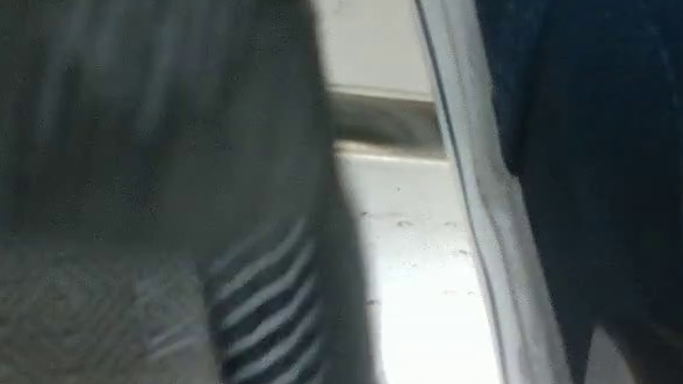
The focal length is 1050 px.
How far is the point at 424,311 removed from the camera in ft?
0.772

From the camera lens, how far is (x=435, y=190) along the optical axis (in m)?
0.240

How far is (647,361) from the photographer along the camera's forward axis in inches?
4.20

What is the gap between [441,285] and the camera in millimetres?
237
